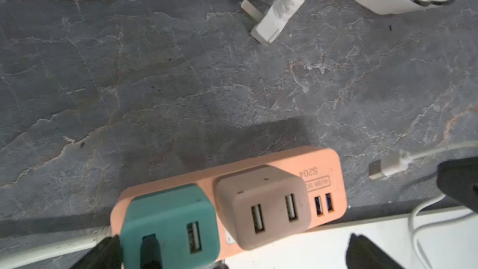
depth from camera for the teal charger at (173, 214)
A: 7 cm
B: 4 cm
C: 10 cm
C
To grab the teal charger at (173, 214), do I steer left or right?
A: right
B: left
B
